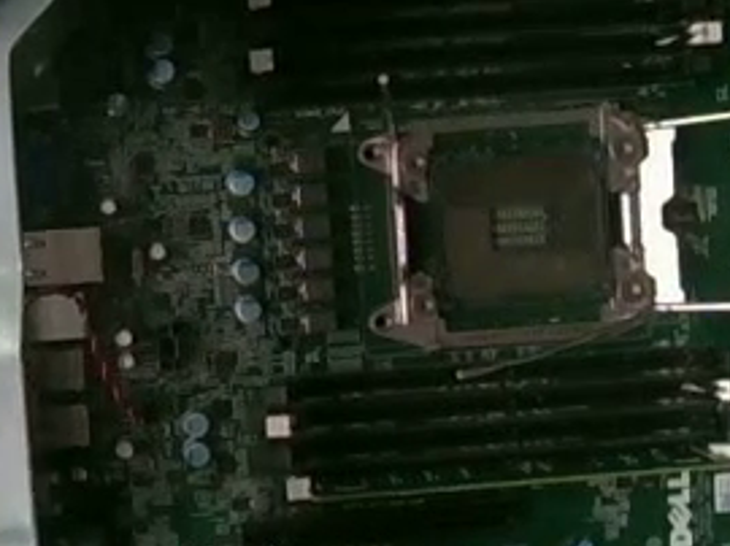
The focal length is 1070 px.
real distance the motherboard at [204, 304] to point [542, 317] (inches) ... 4.4
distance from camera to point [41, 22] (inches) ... 8.5
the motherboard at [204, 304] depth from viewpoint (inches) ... 13.7
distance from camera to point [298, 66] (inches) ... 13.6
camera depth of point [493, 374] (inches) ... 14.3
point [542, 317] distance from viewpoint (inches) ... 14.5
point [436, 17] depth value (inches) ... 14.1
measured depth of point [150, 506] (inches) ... 13.6
